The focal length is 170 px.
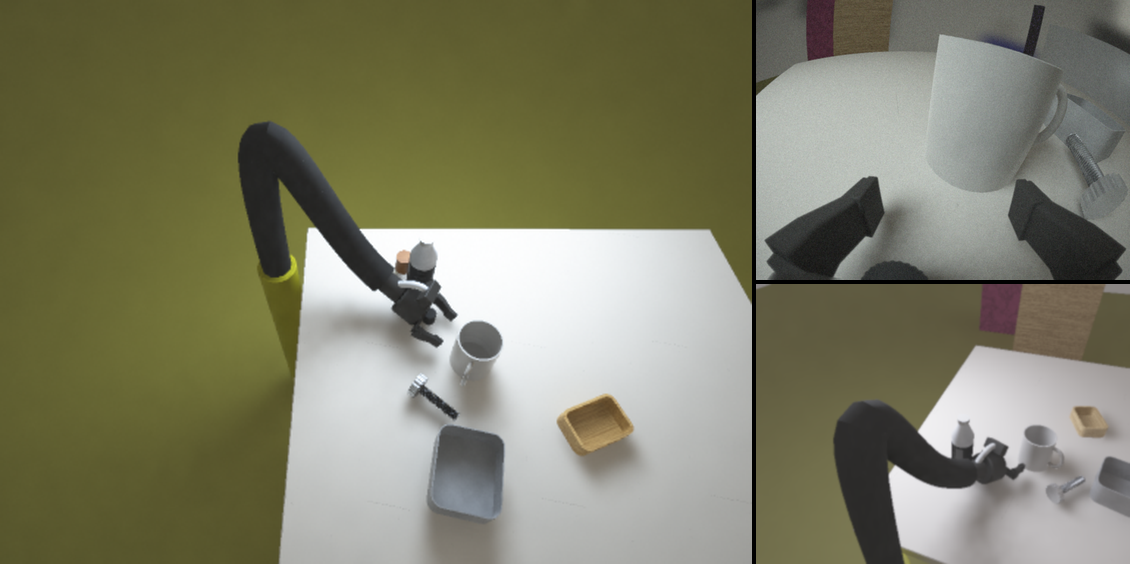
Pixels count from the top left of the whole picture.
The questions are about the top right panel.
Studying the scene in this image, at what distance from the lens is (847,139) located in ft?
0.47

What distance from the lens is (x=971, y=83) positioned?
0.256 feet

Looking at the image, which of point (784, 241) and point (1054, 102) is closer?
point (784, 241)

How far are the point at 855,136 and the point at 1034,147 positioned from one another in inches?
7.93

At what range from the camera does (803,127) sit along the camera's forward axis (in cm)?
14.6

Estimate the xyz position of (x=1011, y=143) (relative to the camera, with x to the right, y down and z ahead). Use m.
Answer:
(0.040, 0.002, 0.091)

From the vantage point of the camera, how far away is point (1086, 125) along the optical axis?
16.4 centimetres

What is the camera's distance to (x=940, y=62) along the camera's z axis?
0.09 metres

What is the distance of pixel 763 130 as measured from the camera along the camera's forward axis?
0.12 meters

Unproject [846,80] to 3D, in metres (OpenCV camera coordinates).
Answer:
(-0.191, -0.117, 0.277)

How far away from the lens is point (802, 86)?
24.0 centimetres

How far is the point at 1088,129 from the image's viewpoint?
0.528 feet

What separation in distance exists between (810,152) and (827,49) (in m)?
2.42

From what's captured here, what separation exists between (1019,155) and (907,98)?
0.594 ft

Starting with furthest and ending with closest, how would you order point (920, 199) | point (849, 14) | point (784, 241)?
point (849, 14) → point (920, 199) → point (784, 241)

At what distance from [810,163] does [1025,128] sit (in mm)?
165

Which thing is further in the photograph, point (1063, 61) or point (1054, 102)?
point (1063, 61)
